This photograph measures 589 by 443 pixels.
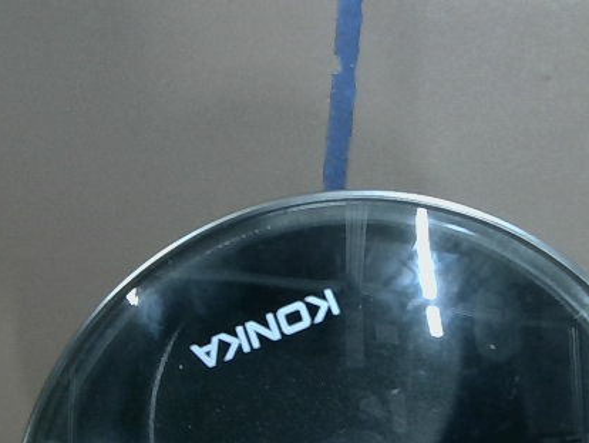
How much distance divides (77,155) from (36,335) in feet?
0.238

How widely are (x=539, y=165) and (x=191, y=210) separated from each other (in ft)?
0.459

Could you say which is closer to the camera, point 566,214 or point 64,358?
point 64,358

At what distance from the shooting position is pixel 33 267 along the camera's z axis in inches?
10.44

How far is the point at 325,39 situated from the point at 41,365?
17.1 centimetres

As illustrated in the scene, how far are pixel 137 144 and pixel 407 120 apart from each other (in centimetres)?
10.7

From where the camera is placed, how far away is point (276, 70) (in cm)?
26.3

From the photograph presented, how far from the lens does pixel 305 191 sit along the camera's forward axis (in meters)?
0.263

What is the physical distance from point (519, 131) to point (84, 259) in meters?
0.180

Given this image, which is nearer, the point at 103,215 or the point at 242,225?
the point at 242,225

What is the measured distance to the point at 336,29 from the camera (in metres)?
0.263

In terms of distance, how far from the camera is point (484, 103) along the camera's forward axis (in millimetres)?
261

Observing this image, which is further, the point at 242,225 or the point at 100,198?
the point at 100,198

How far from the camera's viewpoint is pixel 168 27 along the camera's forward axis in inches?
10.43

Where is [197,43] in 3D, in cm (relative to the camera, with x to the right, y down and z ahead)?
(-3.8, -7.0, 26.5)

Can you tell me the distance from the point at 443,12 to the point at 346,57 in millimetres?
42

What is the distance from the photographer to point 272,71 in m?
0.264

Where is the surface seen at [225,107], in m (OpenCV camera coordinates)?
(-0.027, -0.045, 0.264)

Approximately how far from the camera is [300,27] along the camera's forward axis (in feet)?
0.864

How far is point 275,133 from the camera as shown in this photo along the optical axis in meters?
0.263

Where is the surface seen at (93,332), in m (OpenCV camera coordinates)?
(-0.061, 0.034, 0.204)
